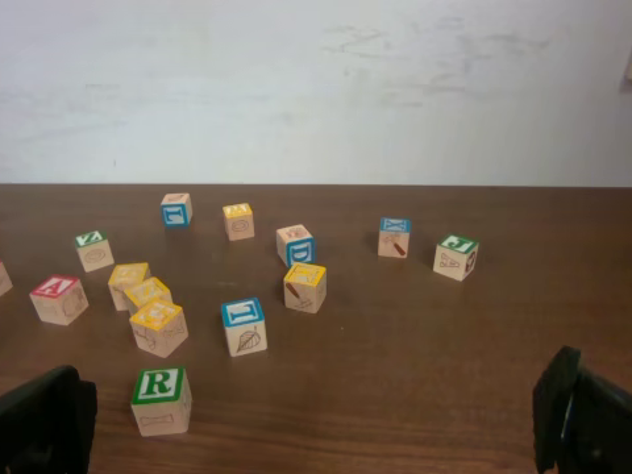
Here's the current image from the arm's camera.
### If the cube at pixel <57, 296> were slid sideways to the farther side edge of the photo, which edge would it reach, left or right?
right

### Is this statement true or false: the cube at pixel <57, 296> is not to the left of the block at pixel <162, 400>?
false

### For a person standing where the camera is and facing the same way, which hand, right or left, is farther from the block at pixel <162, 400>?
right

